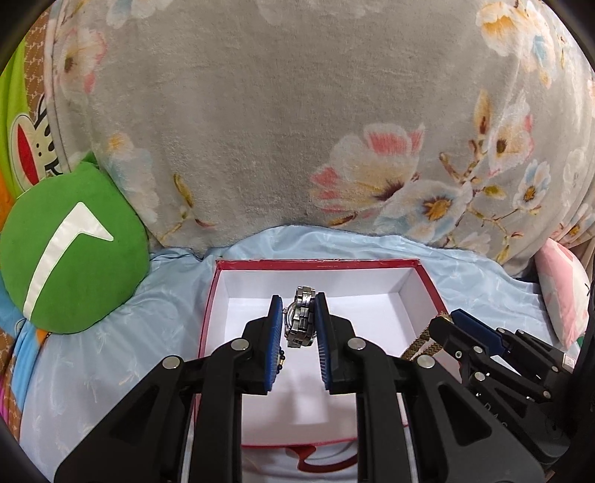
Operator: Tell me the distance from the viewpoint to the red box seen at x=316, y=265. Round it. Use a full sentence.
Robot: The depth at the red box seen at x=316, y=265 is 34 cm.
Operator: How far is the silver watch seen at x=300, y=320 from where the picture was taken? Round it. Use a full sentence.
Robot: The camera is separated from the silver watch seen at x=300, y=320 by 12 cm.
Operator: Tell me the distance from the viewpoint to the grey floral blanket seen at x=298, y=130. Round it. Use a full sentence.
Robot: From where the picture was taken, the grey floral blanket seen at x=298, y=130 is about 29 cm away.
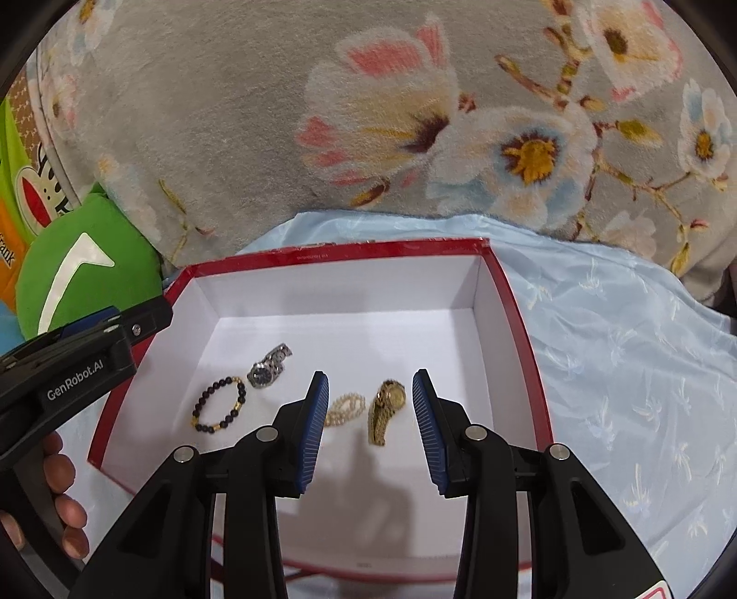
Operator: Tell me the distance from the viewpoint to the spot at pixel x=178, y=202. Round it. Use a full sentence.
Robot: The depth at the spot at pixel x=178, y=202 is 33 cm.
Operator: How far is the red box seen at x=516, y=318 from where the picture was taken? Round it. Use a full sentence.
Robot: The camera is separated from the red box seen at x=516, y=318 by 18 cm.
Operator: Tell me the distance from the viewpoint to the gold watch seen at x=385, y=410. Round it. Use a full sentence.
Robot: From where the picture was taken, the gold watch seen at x=385, y=410 is about 23 cm away.
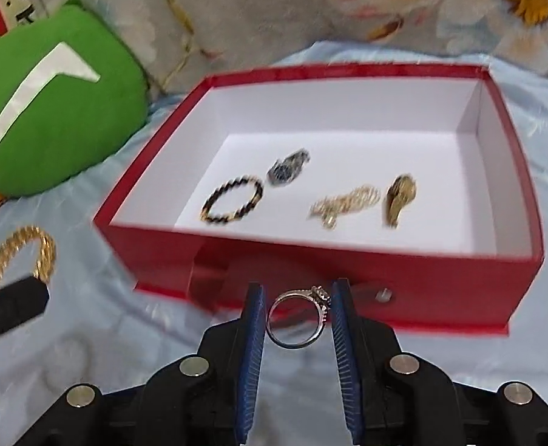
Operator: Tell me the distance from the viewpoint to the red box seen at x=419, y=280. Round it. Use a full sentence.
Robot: The depth at the red box seen at x=419, y=280 is 21 cm.
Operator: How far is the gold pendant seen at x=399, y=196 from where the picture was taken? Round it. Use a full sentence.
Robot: The camera is separated from the gold pendant seen at x=399, y=196 by 34 cm.
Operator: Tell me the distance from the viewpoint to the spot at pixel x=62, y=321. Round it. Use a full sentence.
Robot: From where the picture was taken, the spot at pixel x=62, y=321 is about 33 cm away.
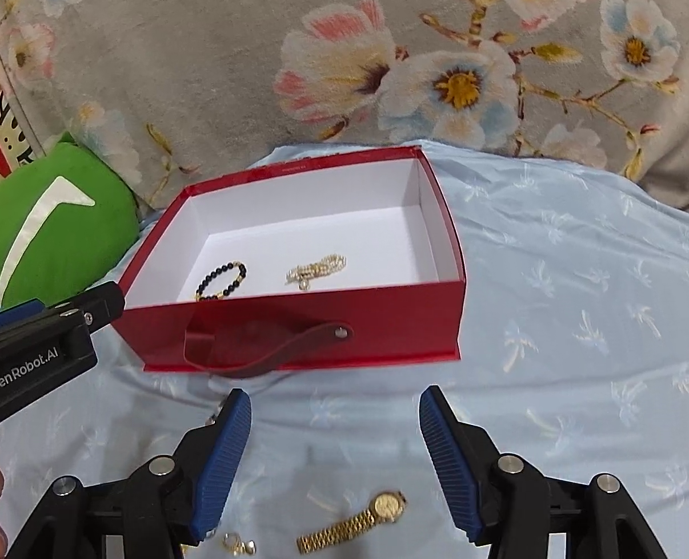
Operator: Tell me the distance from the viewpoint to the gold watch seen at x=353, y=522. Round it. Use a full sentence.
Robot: The depth at the gold watch seen at x=353, y=522 is 20 cm.
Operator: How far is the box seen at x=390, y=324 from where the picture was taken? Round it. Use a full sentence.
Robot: The camera is separated from the box seen at x=390, y=324 by 27 cm.
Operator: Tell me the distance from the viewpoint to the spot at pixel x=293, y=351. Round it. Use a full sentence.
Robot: From where the picture was taken, the spot at pixel x=293, y=351 is about 27 cm away.
